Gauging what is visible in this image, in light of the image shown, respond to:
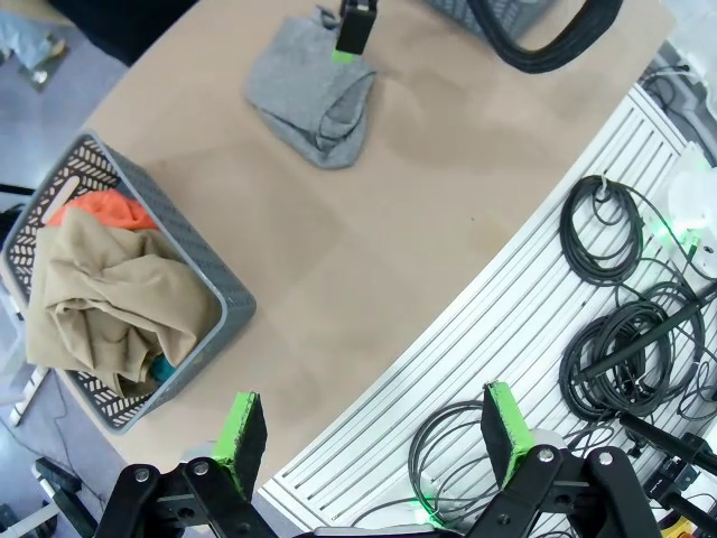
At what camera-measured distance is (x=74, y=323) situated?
339 millimetres

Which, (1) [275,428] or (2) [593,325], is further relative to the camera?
(2) [593,325]

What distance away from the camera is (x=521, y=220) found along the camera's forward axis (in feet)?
1.569

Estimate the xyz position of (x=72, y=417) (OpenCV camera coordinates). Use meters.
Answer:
(-1.265, 0.659, 1.413)

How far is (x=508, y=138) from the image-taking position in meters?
0.483

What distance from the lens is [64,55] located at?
4.906 feet

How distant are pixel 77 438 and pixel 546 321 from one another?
1.875 m

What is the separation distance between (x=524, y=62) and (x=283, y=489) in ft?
2.284

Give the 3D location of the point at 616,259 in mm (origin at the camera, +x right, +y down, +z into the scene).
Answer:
(445, -17, 600)

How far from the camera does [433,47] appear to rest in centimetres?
49.2

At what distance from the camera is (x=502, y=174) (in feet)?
1.580

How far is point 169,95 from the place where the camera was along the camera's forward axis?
1.694 feet

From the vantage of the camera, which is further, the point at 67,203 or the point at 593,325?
the point at 593,325

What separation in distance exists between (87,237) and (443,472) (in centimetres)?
60.6

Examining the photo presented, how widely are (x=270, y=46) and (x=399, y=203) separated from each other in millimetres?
270

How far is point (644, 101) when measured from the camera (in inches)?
23.87

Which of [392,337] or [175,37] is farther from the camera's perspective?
[175,37]
